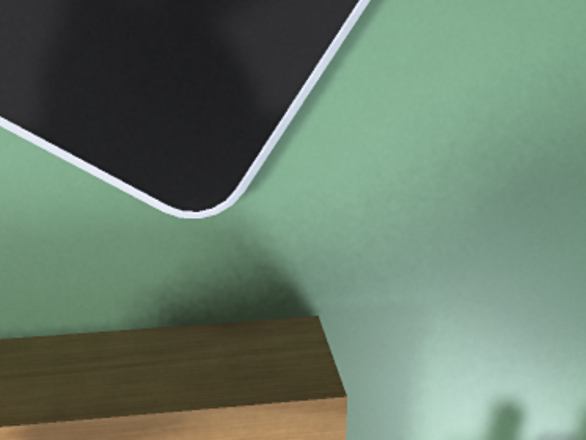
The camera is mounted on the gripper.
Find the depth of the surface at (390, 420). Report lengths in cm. about 17.5cm
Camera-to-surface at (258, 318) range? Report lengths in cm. about 16.0cm
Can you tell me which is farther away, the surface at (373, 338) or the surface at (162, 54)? the surface at (373, 338)
